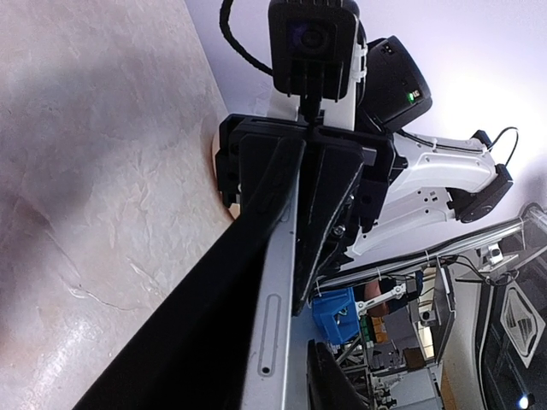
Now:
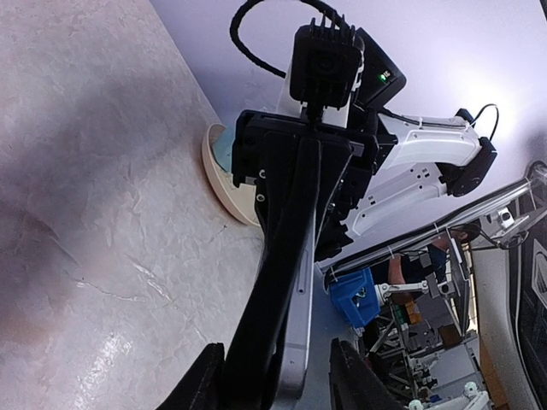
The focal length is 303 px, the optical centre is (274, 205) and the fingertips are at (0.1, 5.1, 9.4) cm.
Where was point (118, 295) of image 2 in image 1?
[118, 306]
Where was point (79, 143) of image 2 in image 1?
[89, 118]
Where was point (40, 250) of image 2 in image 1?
[32, 247]
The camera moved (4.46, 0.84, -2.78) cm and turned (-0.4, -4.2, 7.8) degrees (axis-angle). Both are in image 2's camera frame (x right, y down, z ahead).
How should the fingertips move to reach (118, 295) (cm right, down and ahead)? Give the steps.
Match in image 1: (118, 306)
Lens distortion: too large to triangulate
Depth by eye ≈ 22.1 cm
Right of the camera ≈ -13.0 cm
Down from the camera ≈ 7.4 cm
Offset = (right, down, depth) − fingertips = (-13.0, 7.4, 22.1) − (0.1, 5.1, 9.4) = (-13.1, 2.3, 12.7) cm
Would closing now pinch that exact spot? no
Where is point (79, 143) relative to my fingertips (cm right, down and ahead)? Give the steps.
Match in image 1: (89, 118)
Lens distortion: too large to triangulate
Depth by eye ≈ 24.1 cm
Right of the camera ≈ -18.4 cm
Down from the camera ≈ -5.9 cm
Offset = (right, down, depth) − fingertips = (-18.4, -5.9, 24.1) − (0.1, 5.1, 9.4) = (-18.5, -11.0, 14.7) cm
Would closing now pinch that exact spot? no
